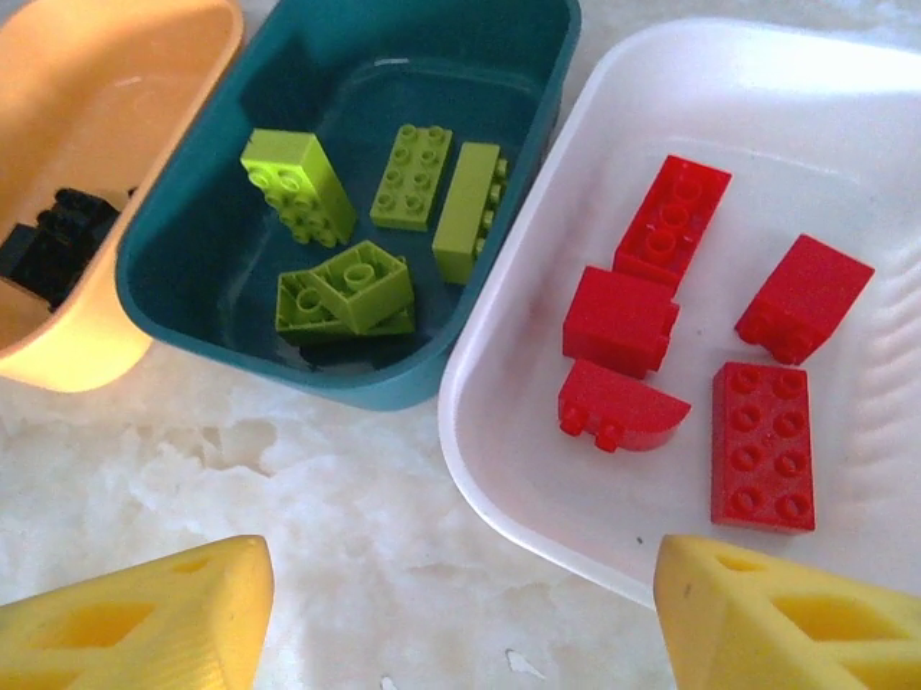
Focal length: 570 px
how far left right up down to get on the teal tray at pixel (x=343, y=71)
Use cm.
left: 7.1, up: 7.7
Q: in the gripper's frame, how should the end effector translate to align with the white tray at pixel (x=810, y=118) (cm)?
right: 16.4, up: 5.7
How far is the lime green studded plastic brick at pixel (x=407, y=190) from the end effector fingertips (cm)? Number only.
24.4
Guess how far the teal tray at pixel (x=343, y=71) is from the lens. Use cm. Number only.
34.5
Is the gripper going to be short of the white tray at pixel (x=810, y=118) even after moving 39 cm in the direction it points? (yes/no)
no
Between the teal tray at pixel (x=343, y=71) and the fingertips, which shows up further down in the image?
the fingertips
